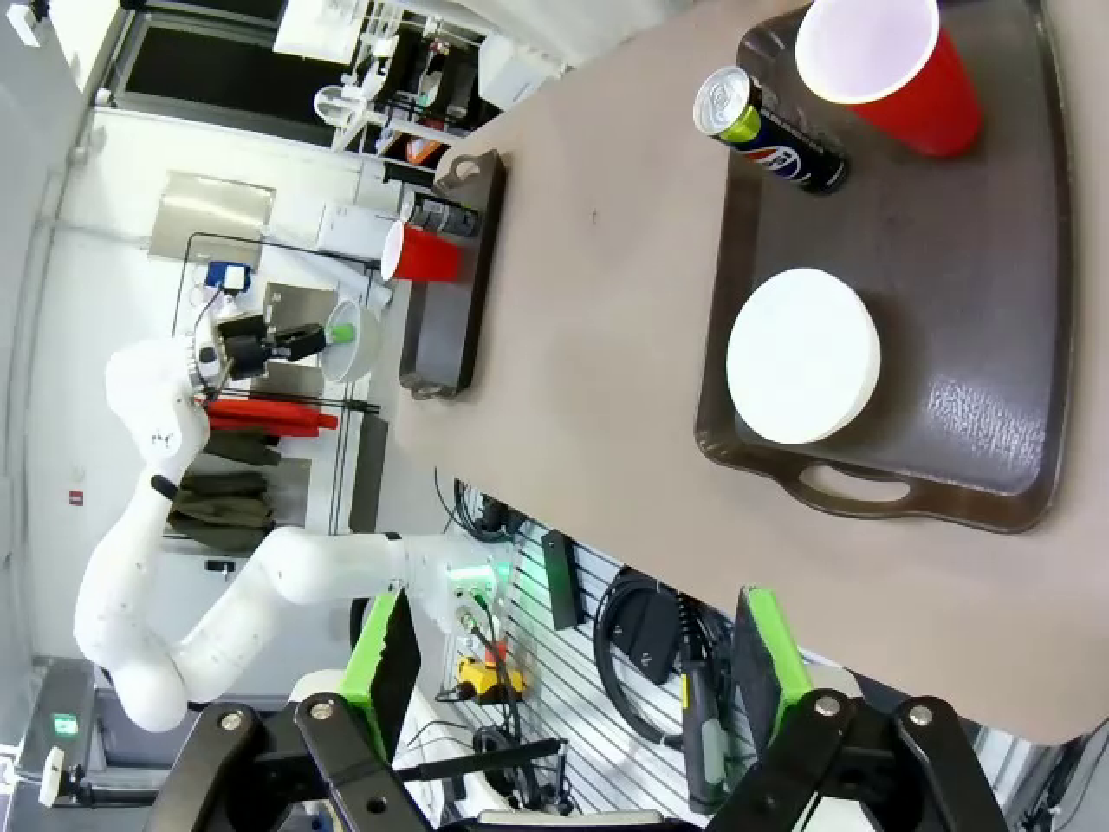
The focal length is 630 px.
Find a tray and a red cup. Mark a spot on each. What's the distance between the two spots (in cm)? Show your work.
Tray: pixel (953, 247), depth ≈ 33.6 cm
Red cup: pixel (418, 255), depth ≈ 95.7 cm
Gap across the image ≈ 49.8 cm
Depth gap = 95.7 - 33.6 = 62.1 cm
Distance = √(gap across the image² + depth gap²) = √(49.8² + 62.1²) = 79.6 cm
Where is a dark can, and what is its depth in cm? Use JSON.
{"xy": [733, 108], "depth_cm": 36.8}
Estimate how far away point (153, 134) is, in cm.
362.4
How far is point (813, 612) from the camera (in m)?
0.410
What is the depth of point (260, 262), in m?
4.176
